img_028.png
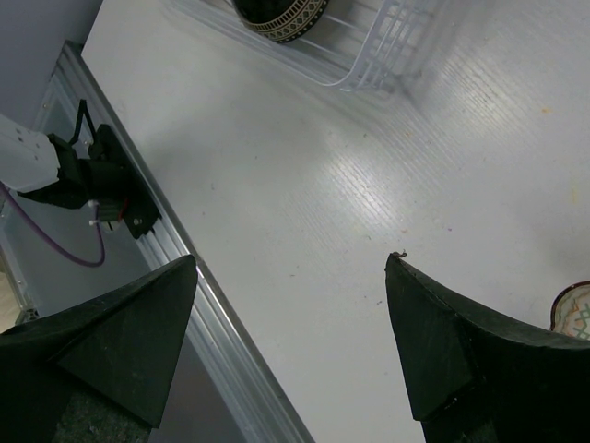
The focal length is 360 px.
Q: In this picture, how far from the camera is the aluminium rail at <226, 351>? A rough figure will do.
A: It's roughly 496 mm from the lens.
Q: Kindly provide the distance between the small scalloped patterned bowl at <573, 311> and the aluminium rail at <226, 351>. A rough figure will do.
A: ~398 mm
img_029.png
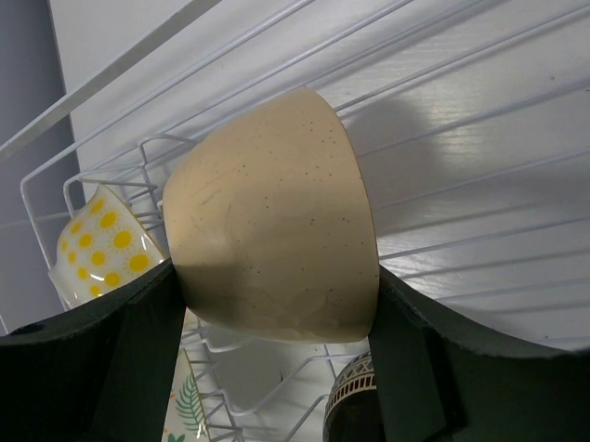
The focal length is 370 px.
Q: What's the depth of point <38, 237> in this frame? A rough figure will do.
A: Maybe 280 mm.
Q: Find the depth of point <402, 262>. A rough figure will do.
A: It's 230 mm away.
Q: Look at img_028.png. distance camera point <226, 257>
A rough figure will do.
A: About 485 mm from the camera.
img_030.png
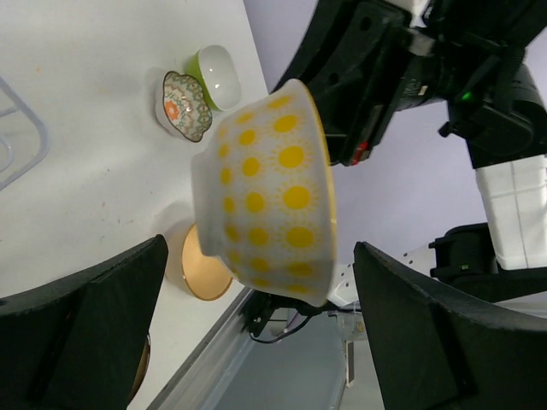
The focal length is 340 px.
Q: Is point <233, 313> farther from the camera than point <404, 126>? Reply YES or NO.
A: NO.
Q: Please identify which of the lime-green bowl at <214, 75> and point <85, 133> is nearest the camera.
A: I'd say point <85, 133>.
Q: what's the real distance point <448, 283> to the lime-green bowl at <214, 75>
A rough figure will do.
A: I'd say 483 mm.
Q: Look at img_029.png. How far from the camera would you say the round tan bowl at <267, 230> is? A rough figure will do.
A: It's roughly 112 mm from the lens.
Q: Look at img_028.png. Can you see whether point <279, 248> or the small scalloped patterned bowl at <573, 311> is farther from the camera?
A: It would be point <279, 248>.
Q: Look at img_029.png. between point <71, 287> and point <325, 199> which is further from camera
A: Point <71, 287> is the farther one.
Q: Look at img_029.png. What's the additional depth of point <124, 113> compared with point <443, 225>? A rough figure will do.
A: 59 mm farther.
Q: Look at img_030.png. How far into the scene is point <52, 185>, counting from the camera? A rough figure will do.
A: Depth: 337 mm.
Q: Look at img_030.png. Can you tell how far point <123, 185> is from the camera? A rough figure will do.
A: Roughly 411 mm.
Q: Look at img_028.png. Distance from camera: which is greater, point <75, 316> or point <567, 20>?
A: I'd go with point <567, 20>.
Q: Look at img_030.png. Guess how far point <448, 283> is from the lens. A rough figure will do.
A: Maybe 435 mm.
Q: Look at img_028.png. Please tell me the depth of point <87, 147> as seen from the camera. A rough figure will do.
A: Its depth is about 636 mm.
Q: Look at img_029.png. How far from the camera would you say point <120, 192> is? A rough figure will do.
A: The camera is 336 mm from point <120, 192>.
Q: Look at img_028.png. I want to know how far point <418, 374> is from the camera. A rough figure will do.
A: 105 mm or so.
